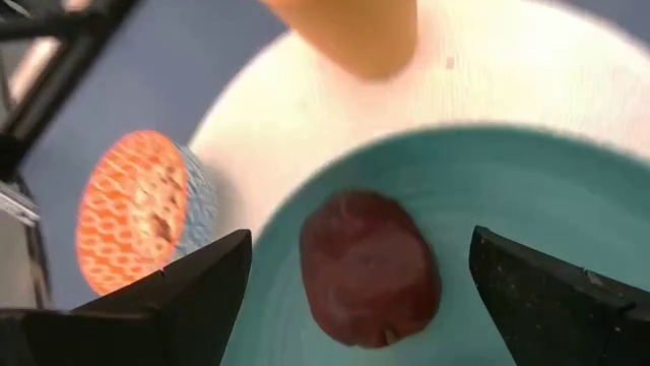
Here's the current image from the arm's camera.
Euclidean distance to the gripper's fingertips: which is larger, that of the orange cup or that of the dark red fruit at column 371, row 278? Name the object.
The orange cup
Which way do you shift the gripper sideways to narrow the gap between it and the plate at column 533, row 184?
Right
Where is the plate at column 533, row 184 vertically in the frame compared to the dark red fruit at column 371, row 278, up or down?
Up
